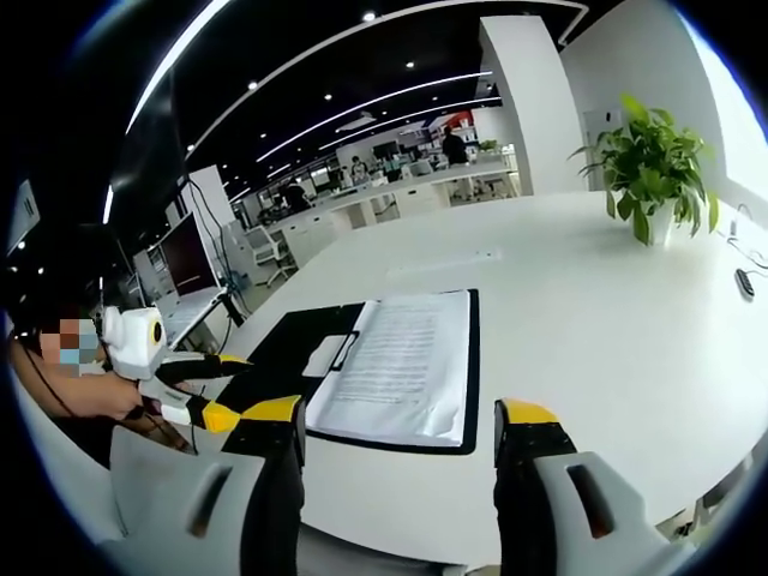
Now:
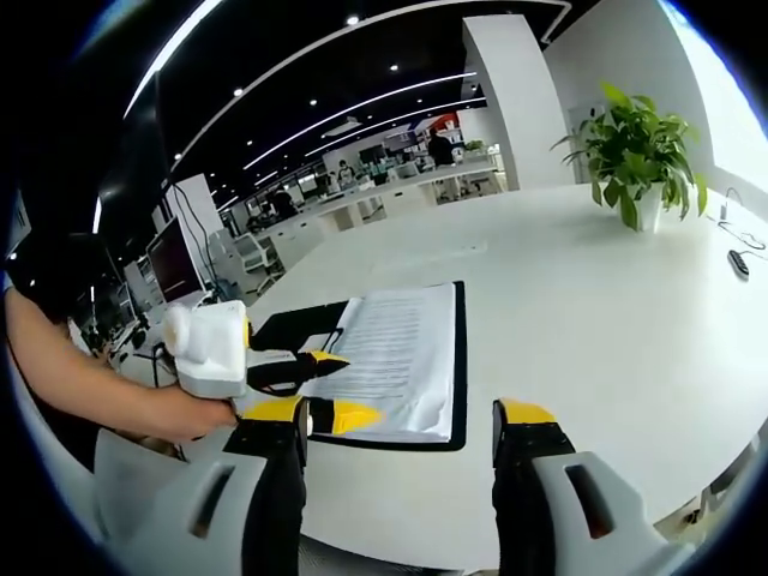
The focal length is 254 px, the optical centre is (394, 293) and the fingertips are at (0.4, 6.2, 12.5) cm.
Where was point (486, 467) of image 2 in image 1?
[488, 467]
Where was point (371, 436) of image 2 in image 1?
[387, 438]
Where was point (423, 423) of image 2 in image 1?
[438, 428]
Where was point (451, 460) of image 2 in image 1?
[462, 463]
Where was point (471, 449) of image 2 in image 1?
[479, 452]
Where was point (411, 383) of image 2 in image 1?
[426, 389]
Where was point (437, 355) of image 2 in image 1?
[452, 363]
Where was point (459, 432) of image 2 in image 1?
[469, 437]
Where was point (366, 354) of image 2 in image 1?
[383, 359]
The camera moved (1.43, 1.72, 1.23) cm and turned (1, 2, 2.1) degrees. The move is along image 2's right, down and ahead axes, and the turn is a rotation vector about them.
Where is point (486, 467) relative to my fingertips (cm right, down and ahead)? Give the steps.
Match in image 1: (488, 467)
Lens distortion: too large to triangulate
Estimated depth: about 17.5 cm
Right of the camera: about 8.2 cm
Down from the camera: about 15.4 cm
From the fingertips = (right, down, depth) - fingertips = (8.2, 15.4, 17.5) - (0.4, 6.2, 12.5) = (7.8, 9.2, 5.0) cm
Between the fingers? no
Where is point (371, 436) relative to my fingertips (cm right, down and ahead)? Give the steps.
Match in image 1: (387, 438)
Lens distortion: too large to triangulate
Estimated depth: about 23.7 cm
Right of the camera: about -2.4 cm
Down from the camera: about 15.1 cm
From the fingertips = (right, down, depth) - fingertips = (-2.4, 15.1, 23.7) - (0.4, 6.2, 12.5) = (-2.8, 8.9, 11.2) cm
Between the fingers? no
